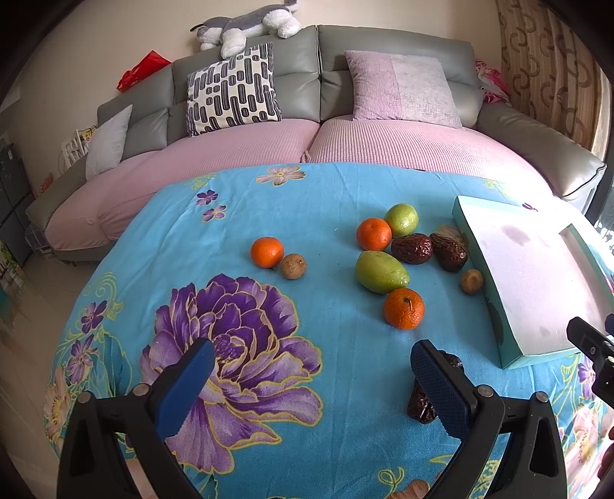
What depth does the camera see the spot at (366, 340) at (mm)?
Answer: Roughly 186 mm
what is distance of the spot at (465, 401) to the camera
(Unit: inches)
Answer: Roughly 2.3 in
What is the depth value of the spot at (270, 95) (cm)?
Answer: Roughly 70.2 cm
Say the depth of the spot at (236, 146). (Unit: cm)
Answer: Roughly 55.1 cm
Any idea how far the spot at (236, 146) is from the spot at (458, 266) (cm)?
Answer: Roughly 59.2 cm
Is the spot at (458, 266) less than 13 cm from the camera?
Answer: No
